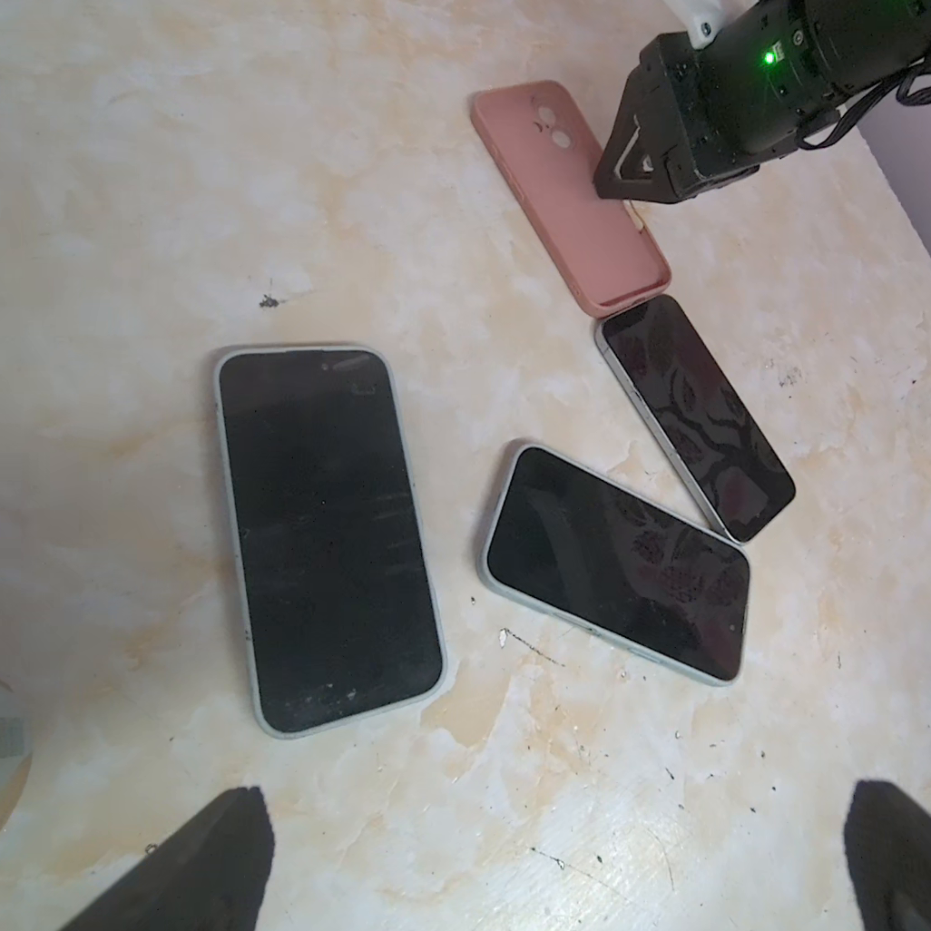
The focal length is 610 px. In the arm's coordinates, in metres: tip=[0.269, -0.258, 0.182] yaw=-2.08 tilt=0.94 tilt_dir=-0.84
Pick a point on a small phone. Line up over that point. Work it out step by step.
Small phone: pixel (594, 557)
Spot straight below the gripper: (369, 786)
Gap right in the image ~ 0.098 m
Gap up in the image ~ 0.095 m
Image right, in the arm's axes = (cos(yaw), sin(yaw)) = (cos(-2.08), sin(-2.08)) = (-0.487, -0.873)
Image up, in the arm's axes = (-sin(yaw), cos(yaw)) = (0.873, -0.487)
Move = gap right * image right + gap up * image up = 0.098 * (-0.487, -0.873) + 0.095 * (0.873, -0.487) = (0.035, -0.132) m
Goal = tip + move = (0.269, -0.258) + (0.035, -0.132) = (0.304, -0.390) m
Distance to move = sqrt(0.035**2 + (-0.132)**2) = 0.137 m
Lined up to begin with (within 0.02 m)? 0.137 >= 0.02, so no
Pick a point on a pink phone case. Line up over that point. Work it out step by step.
Pink phone case: pixel (540, 142)
Spot straight below the gripper: (369, 786)
Gap right in the image ~ 0.067 m
Gap up in the image ~ 0.346 m
Image right, in the arm's axes = (cos(yaw), sin(yaw)) = (cos(-2.08), sin(-2.08)) = (-0.487, -0.873)
Image up, in the arm's axes = (-sin(yaw), cos(yaw)) = (0.873, -0.487)
Move = gap right * image right + gap up * image up = 0.067 * (-0.487, -0.873) + 0.346 * (0.873, -0.487) = (0.269, -0.227) m
Goal = tip + move = (0.269, -0.258) + (0.269, -0.227) = (0.538, -0.485) m
Distance to move = sqrt(0.269**2 + (-0.227)**2) = 0.352 m
Lined up to begin with (within 0.02 m)? 0.352 >= 0.02, so no
